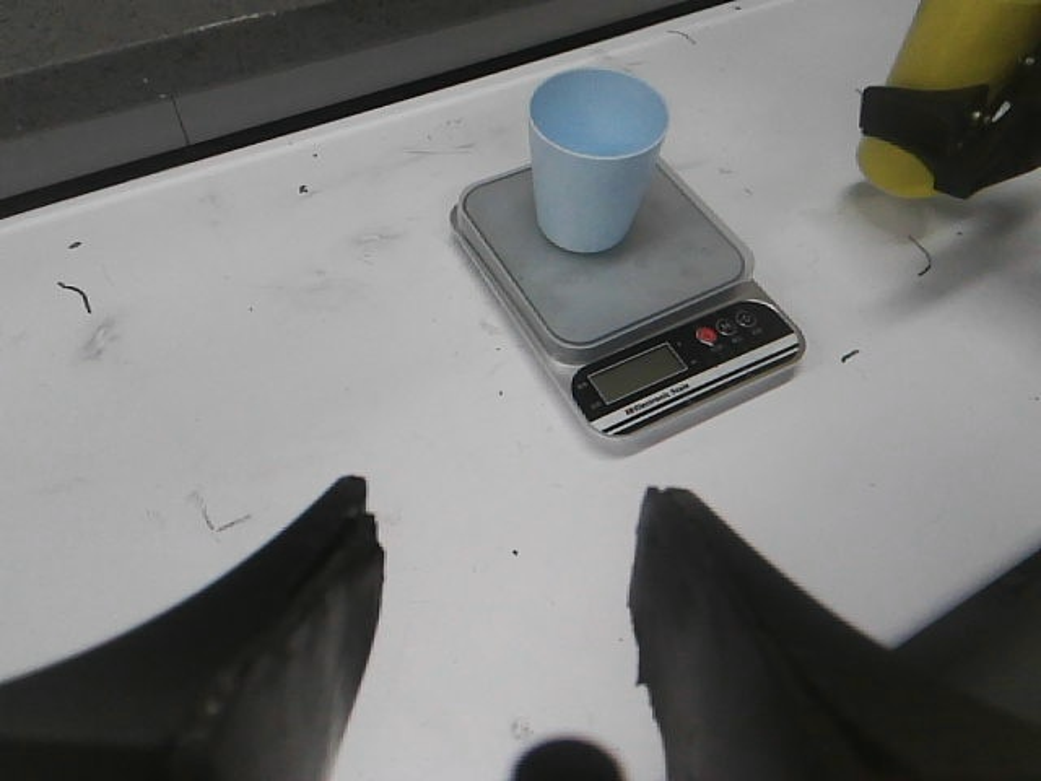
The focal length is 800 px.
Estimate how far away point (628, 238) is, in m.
0.485
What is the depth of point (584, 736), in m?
0.353
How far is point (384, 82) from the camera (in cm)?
60.7
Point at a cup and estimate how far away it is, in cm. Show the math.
Position in the image: (597, 121)
Edges: (598, 69), (598, 251)
Size in pixels = 251 - 69 = 182 px
Physical size ≈ 10.0 cm
Distance from the camera = focal length * physical size / size in pixels = 800 * 10.0 / 182 = 44.0 cm
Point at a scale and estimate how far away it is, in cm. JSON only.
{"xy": [656, 332], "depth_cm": 46.3}
